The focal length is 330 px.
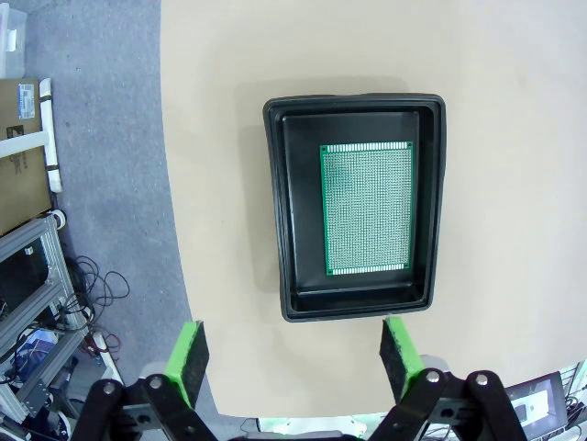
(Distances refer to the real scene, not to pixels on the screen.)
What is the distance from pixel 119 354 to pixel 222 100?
5.595 ft

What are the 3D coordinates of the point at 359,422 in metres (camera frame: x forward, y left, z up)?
(0.565, -0.133, -0.394)

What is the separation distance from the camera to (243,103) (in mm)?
253

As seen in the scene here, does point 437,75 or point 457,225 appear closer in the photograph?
point 437,75

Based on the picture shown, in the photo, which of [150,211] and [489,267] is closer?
[489,267]

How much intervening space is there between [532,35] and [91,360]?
215.2cm

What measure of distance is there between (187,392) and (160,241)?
1245 mm

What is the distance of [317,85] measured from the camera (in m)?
0.25

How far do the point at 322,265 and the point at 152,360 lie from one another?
1551 mm

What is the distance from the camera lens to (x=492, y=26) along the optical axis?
0.22 metres

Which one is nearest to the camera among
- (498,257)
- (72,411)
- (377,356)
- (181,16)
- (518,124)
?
(181,16)

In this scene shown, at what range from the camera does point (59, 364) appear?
41.74 inches

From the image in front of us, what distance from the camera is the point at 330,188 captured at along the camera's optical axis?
0.28m

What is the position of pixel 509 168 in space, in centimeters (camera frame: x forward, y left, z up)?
(26.6, -20.9, 5.4)

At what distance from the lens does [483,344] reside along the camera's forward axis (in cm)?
34.1

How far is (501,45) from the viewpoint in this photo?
225 mm

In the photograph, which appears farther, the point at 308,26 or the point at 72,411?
the point at 72,411

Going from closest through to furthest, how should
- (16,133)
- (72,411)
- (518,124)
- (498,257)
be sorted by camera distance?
(518,124) < (498,257) < (16,133) < (72,411)

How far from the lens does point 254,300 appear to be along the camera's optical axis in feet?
1.04

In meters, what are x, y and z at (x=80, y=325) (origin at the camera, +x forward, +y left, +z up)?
(1.256, 0.993, -0.472)

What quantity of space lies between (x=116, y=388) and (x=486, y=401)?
120 millimetres

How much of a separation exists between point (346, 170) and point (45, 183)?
4.596 feet

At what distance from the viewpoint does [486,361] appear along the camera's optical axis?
352 millimetres
